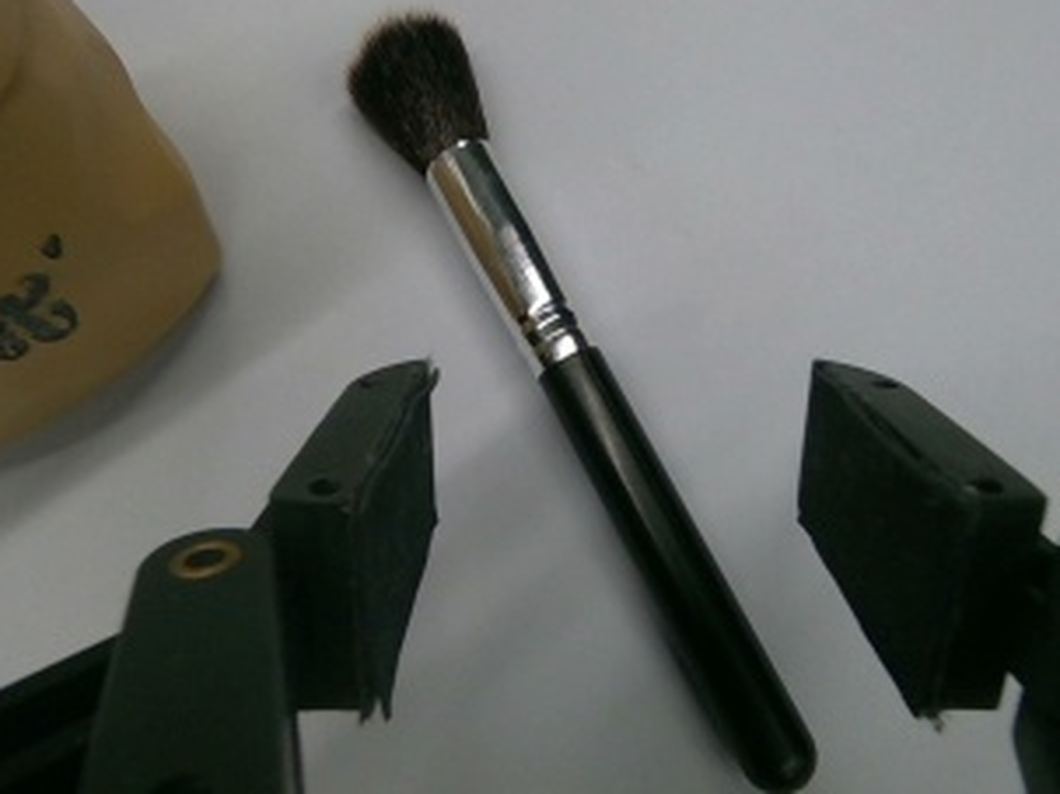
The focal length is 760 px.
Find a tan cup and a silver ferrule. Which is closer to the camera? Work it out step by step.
Tan cup: at (8, 246), depth ≈ 10.0 cm
Silver ferrule: at (467, 187), depth ≈ 13.7 cm
Compare the depths: 10.0 < 13.7
Closer: tan cup
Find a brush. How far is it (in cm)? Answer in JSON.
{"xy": [411, 78], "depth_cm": 14.1}
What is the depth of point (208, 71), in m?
0.161
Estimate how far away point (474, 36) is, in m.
0.163
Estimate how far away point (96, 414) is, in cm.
13.8
